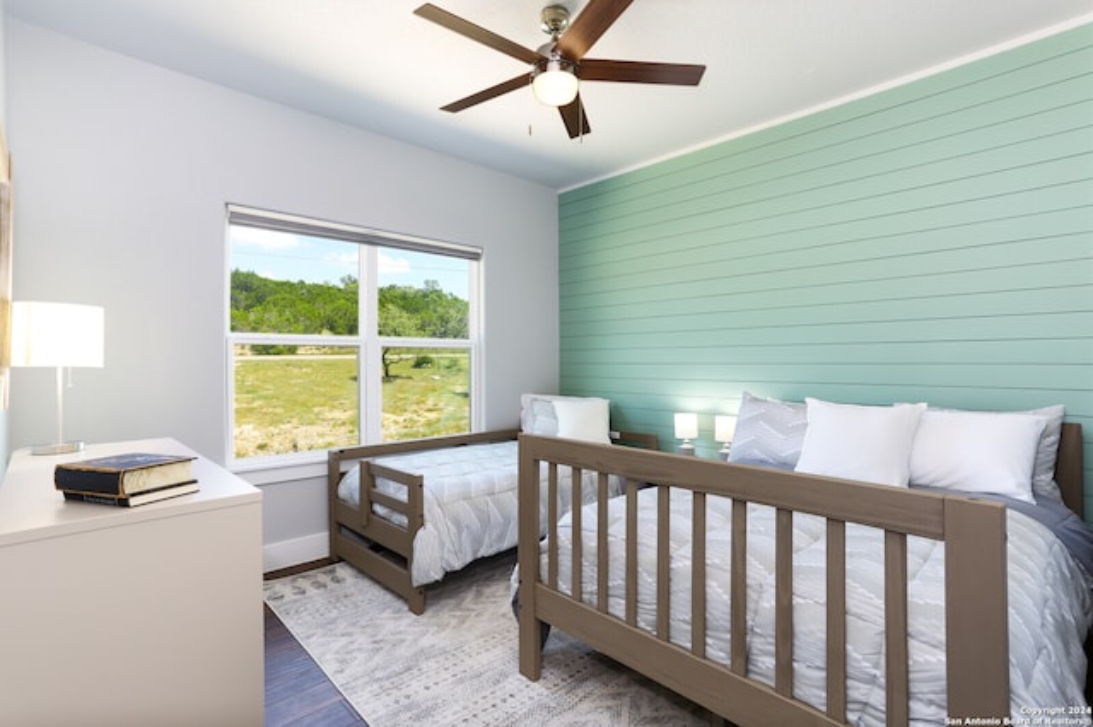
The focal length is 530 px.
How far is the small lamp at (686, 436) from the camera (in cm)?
339.6
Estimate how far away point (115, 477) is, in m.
1.188
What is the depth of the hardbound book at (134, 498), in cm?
119.0
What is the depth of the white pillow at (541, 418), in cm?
382.1
